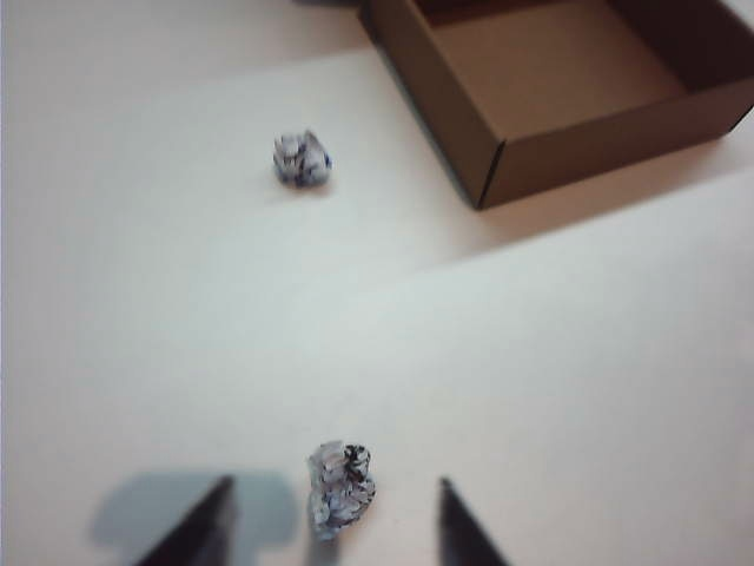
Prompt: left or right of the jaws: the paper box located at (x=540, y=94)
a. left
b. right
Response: b. right

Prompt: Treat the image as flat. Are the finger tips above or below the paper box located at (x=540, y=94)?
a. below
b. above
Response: a. below

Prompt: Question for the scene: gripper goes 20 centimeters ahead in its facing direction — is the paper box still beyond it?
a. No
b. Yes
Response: b. Yes

